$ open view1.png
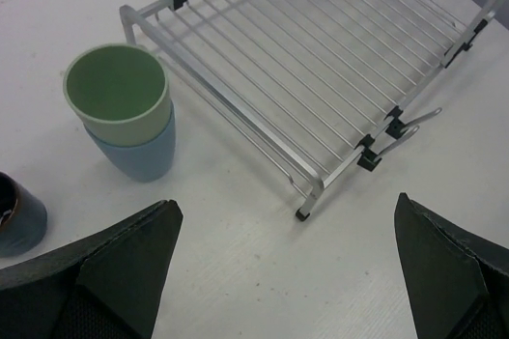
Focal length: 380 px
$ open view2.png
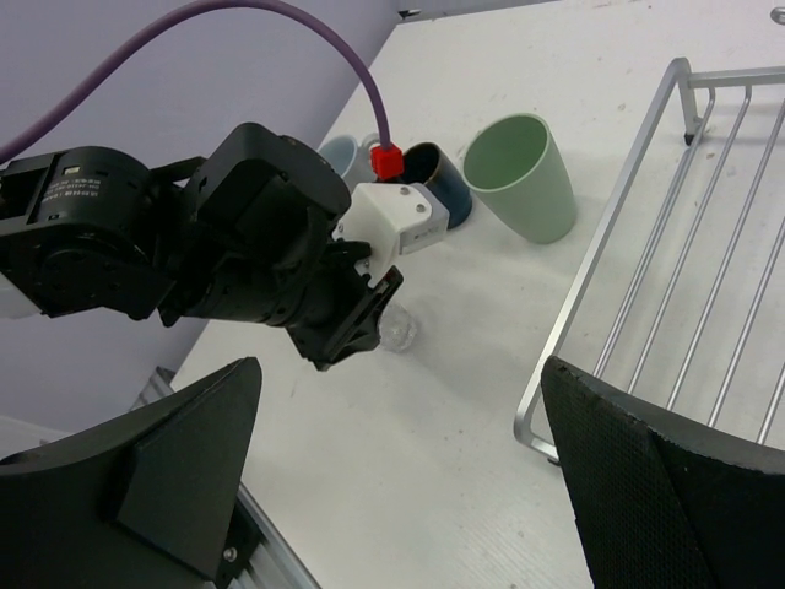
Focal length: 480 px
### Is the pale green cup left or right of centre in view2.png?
right

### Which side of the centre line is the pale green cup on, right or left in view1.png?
left

